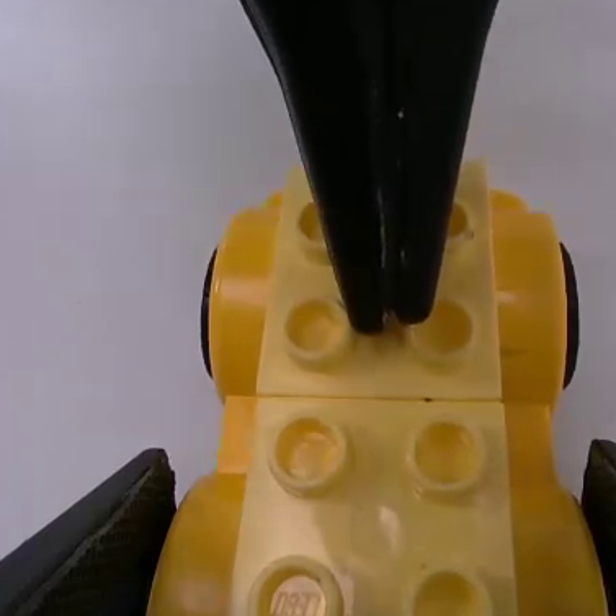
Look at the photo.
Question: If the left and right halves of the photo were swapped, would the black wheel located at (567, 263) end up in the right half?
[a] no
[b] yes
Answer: [a]

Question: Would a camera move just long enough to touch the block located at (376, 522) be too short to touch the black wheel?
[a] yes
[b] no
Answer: [a]

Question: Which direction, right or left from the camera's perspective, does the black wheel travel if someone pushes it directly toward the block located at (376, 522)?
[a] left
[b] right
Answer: [a]

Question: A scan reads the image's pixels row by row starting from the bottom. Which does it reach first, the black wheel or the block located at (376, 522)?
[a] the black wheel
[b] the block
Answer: [b]

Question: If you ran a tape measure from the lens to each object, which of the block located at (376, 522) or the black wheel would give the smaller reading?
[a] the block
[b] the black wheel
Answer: [a]

